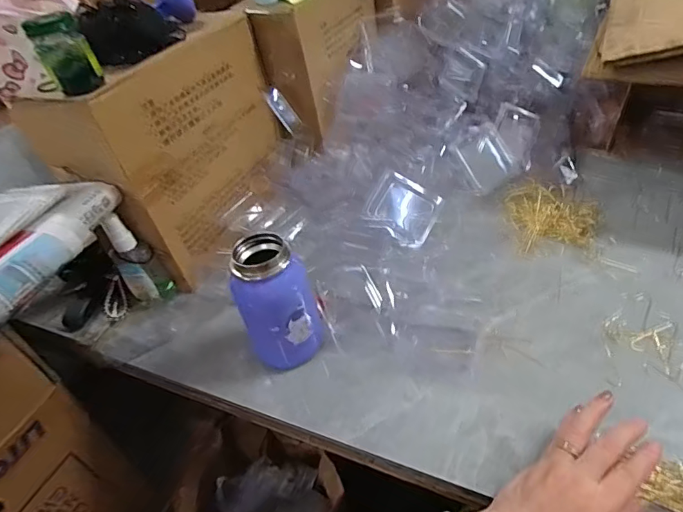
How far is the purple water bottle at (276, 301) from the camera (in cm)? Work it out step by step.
Edges: (248, 235), (298, 367)
Real span: about 14.4 cm
Apparent span = sqrt((298 - 248)^2 + (367 - 235)^2) = 141 px
Focal length: about 470 px
Depth = focal length * real span / apparent span = 470 * 14.4 / 141 = 48.0 cm
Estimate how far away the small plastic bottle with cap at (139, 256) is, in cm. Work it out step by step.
Edges: (104, 218), (163, 299)
Real span: about 12.0 cm
Apparent span = sqrt((163 - 104)^2 + (299 - 218)^2) = 100 px
Depth = focal length * real span / apparent span = 470 * 12.0 / 100 = 56.4 cm
